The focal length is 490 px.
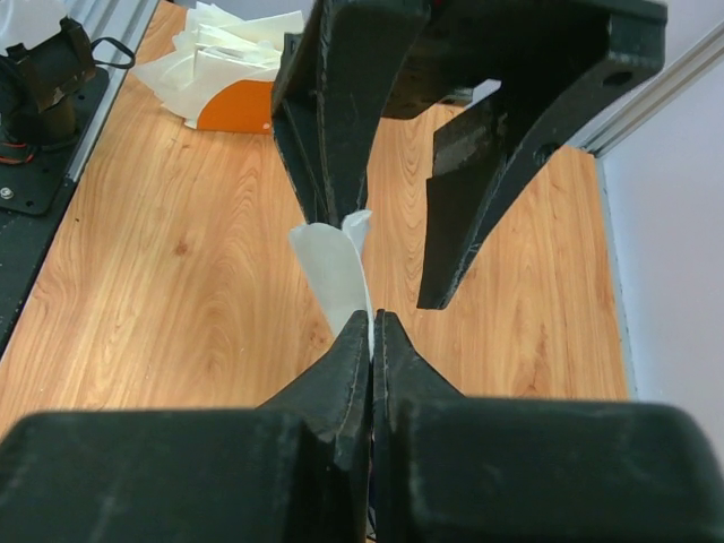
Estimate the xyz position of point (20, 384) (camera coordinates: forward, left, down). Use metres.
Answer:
(0.423, 0.295, 0.097)

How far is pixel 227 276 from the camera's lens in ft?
1.71

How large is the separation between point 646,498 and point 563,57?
0.435 feet

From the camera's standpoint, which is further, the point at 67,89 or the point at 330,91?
the point at 67,89

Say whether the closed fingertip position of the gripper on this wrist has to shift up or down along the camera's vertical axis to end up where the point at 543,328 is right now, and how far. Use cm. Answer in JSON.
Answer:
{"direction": "down", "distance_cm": 5.8}

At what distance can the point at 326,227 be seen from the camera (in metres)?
0.16

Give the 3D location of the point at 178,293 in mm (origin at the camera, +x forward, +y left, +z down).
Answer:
(498, 187, 22)

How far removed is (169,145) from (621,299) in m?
0.66

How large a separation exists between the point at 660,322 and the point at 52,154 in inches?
30.26

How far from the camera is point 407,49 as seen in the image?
114 mm

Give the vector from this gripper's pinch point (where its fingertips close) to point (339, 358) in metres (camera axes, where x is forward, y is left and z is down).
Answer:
(-0.045, 0.002, 0.001)

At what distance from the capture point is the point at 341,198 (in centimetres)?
15.3

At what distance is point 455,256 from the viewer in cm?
18.5

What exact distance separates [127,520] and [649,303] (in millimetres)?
776

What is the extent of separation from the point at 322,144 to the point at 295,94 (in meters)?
0.03

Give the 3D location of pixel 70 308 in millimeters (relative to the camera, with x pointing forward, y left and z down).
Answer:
(460, 273, 34)

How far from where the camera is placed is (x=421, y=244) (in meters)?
0.62

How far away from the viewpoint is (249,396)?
482 mm

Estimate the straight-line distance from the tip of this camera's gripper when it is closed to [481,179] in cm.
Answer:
6.9

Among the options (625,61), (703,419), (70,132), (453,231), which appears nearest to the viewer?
(625,61)

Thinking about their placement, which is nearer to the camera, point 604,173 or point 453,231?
point 453,231

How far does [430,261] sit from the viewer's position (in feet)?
0.68

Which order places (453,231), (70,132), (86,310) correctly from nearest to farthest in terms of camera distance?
(453,231)
(86,310)
(70,132)

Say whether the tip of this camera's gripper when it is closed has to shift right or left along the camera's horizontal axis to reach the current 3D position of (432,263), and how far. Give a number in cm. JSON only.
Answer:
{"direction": "right", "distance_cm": 3.2}

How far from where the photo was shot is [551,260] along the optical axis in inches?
27.16

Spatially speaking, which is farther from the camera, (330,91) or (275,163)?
(275,163)
